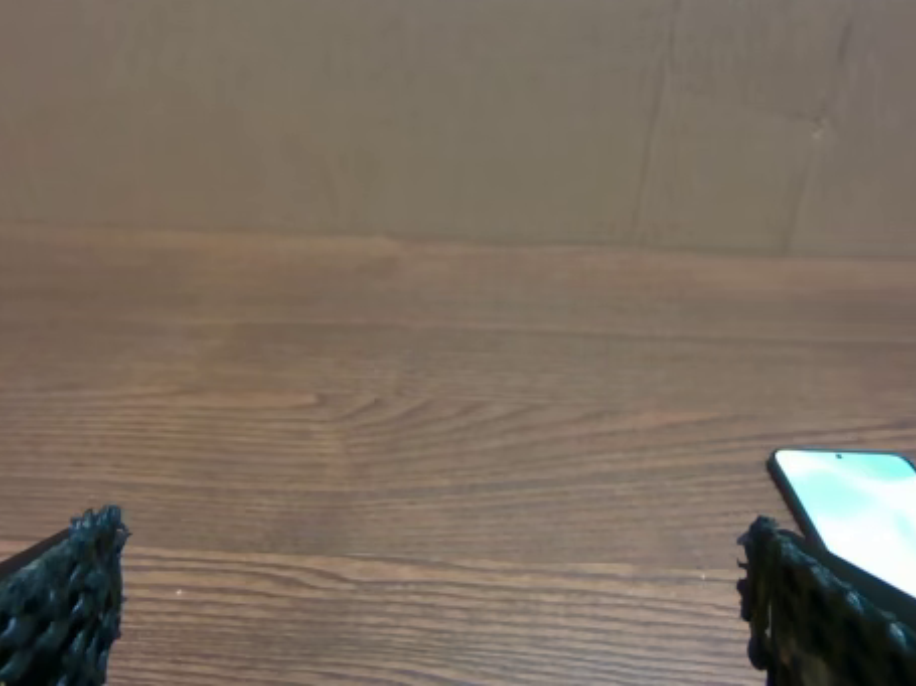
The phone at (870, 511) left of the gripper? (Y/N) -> N
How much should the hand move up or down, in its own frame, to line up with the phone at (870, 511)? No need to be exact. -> 0.15 m down.
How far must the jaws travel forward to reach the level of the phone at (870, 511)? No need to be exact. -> 0.18 m forward.
